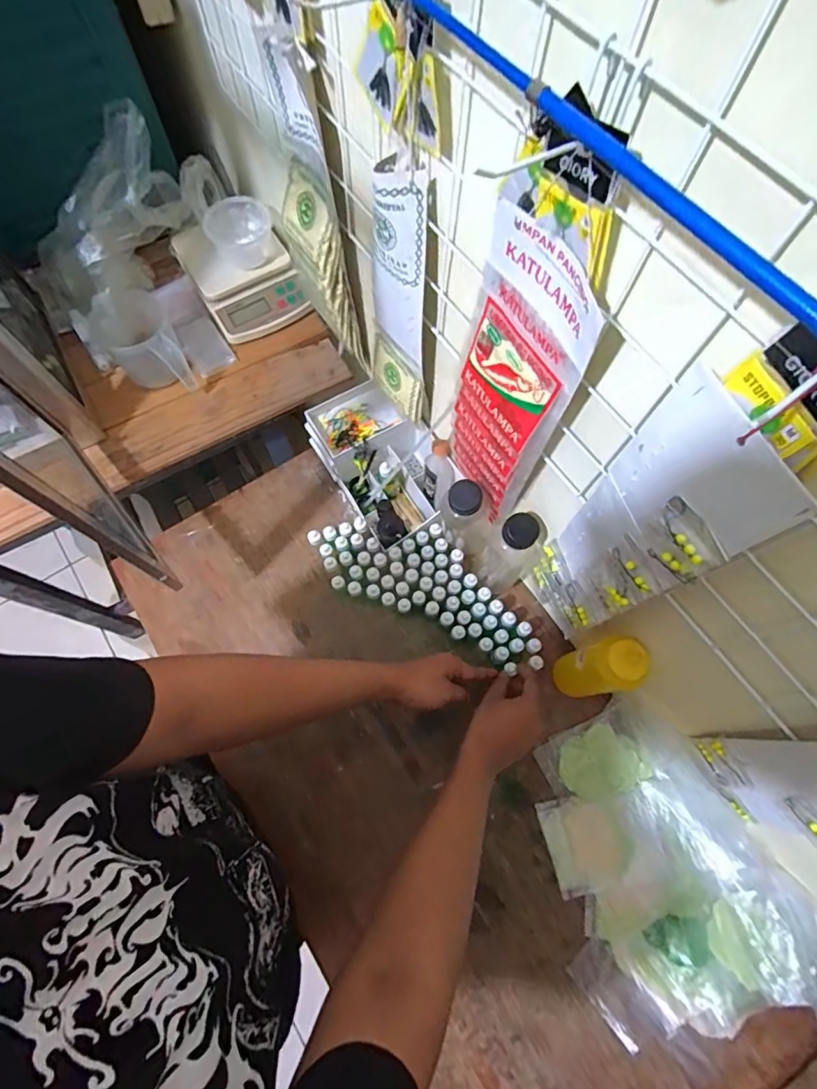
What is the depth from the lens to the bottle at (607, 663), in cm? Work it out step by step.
Opposite edges: (552, 674), (650, 658)
True size parallel to the image plane ≈ 12.0 cm
Apparent size = √((650 - 552)² + (674 - 658)²) = 99 px
Focal length ≈ 500 px
Distance from the camera = focal length × true size / apparent size = 500 × 12.0 / 99 = 60.6 cm
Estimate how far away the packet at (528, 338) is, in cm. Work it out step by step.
Opposite edges: (552, 217), (489, 508)
True size parallel to the image plane ≈ 28.5 cm
Apparent size = √((552 - 489)² + (508 - 217)²) = 298 px
Distance from the camera = focal length × true size / apparent size = 500 × 28.5 / 298 = 47.8 cm
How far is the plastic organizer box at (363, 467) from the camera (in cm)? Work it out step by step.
Opposite edges: (341, 393), (424, 523)
True size parallel to the image plane ≈ 23.4 cm
Apparent size = √((424 - 341)² + (523 - 393)²) = 154 px
Distance from the camera = focal length × true size / apparent size = 500 × 23.4 / 154 = 76.0 cm
